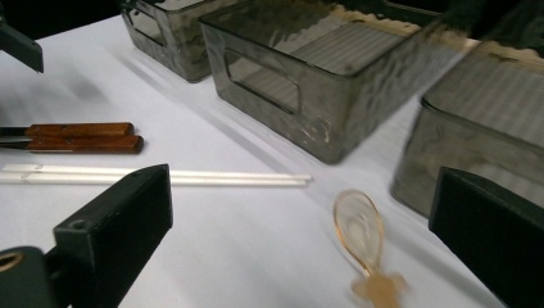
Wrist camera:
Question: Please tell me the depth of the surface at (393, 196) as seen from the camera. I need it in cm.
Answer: 18.6 cm

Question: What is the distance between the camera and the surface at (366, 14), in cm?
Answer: 38.0 cm

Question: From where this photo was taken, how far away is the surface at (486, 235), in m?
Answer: 0.071 m

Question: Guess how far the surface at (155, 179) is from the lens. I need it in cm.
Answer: 7.9 cm

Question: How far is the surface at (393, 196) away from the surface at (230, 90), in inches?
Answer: 6.4 in

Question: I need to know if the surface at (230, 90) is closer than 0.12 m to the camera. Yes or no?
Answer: no

